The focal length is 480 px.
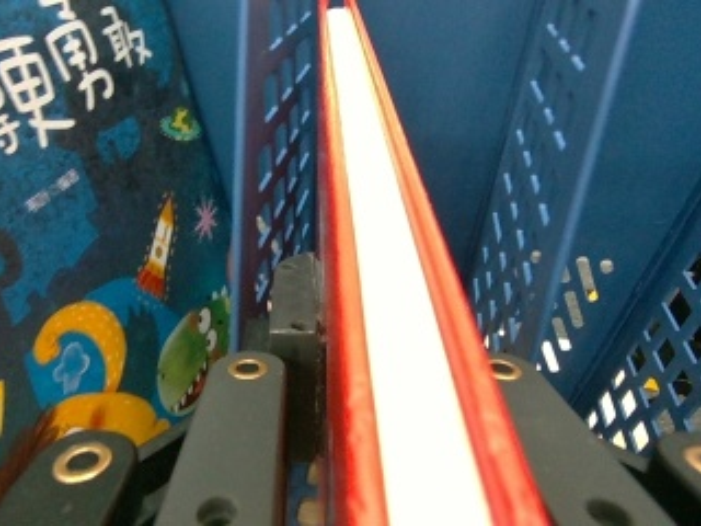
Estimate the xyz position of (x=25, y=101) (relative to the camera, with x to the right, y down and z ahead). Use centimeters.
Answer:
(-9.3, -4.6, 12.7)

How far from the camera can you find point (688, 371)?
0.202 m

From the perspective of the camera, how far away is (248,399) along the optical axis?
0.207ft

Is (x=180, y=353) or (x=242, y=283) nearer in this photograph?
(x=242, y=283)

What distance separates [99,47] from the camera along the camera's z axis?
0.505ft

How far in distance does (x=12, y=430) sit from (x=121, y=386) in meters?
0.046

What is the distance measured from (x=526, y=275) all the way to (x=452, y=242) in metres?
0.096

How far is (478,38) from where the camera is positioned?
0.185 m

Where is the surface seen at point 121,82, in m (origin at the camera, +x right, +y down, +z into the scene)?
(-0.083, -0.066, 0.165)

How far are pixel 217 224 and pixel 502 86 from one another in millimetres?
144

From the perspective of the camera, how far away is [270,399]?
0.064m

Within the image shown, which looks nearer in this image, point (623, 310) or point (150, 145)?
point (150, 145)

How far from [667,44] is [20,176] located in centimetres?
21.9

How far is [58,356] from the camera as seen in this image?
14.1 cm

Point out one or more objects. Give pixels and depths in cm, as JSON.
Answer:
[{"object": "blue picture book", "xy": [5, 220], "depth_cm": 12.2}]

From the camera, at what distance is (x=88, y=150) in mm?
150

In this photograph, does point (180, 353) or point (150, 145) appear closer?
point (150, 145)

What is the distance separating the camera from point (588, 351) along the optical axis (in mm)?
276
